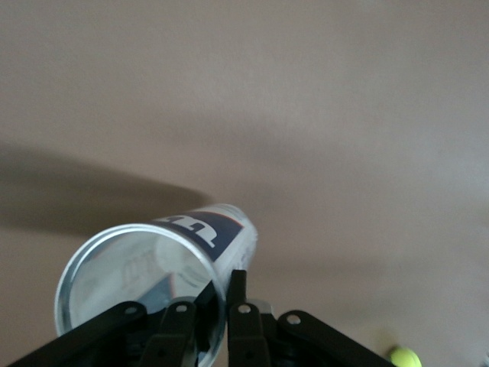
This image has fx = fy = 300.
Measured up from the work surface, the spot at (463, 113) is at 0.0 centimetres.
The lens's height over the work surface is 30.9 centimetres.
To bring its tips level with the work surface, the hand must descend 18.7 centimetres.
